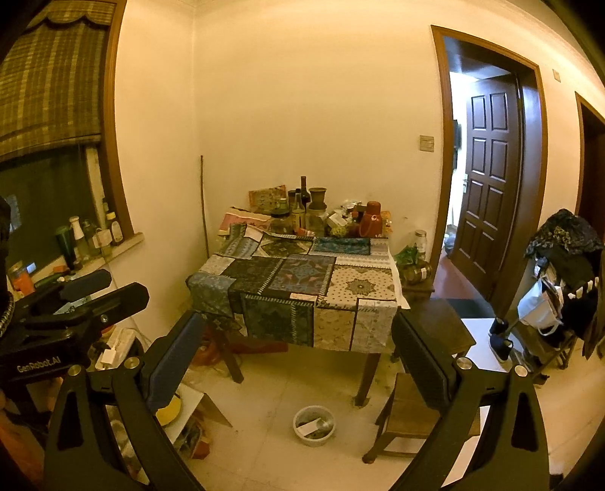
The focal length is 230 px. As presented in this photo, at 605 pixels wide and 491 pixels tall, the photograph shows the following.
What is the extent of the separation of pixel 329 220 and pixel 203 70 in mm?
1225

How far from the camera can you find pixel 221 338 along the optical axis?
0.93 metres

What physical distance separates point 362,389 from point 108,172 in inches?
59.88

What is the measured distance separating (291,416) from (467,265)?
6.461 feet

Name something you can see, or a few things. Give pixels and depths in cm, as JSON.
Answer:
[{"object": "red thermos jug", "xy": [371, 219], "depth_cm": 93.8}, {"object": "dark brown panelled door", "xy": [487, 166], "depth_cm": 135.8}]

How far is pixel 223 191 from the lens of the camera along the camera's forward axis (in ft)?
4.51

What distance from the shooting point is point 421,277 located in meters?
1.07

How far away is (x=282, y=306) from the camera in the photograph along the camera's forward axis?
2.336ft

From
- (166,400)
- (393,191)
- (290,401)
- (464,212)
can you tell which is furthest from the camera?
(464,212)

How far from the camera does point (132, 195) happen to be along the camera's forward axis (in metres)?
0.91

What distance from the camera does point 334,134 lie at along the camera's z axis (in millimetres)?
1103

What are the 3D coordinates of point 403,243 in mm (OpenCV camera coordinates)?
(626, -40, 1263)

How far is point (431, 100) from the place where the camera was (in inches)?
34.80

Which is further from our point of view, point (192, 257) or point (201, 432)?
point (192, 257)

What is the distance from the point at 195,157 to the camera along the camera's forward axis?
4.201 ft

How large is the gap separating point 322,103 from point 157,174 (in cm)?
95.1

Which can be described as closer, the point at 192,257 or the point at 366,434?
the point at 366,434

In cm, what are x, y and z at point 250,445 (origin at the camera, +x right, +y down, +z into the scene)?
(-20.7, 87.9, 75.0)
